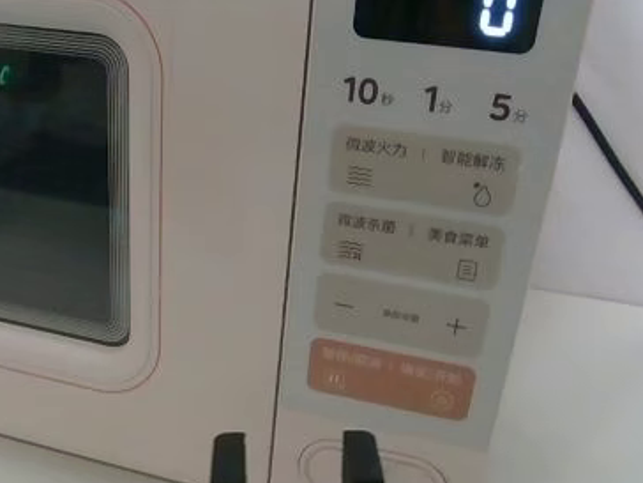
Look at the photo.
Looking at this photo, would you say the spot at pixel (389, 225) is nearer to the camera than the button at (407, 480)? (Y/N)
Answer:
Y
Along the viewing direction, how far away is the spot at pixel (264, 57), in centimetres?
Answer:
The spot at pixel (264, 57) sits about 22.5 centimetres away.
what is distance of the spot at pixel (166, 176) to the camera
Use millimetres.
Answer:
I'd estimate 249 millimetres.
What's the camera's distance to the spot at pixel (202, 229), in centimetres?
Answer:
Depth: 25.4 centimetres.
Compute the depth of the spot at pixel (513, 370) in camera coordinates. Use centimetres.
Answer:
45.0 centimetres.
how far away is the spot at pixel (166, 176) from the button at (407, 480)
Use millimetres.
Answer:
About 149 millimetres apart.
